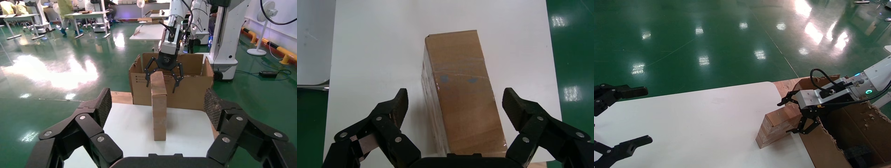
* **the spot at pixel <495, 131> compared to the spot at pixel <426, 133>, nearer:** The spot at pixel <495, 131>
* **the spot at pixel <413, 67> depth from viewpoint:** 35.9 centimetres
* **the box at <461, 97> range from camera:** 15.0 centimetres
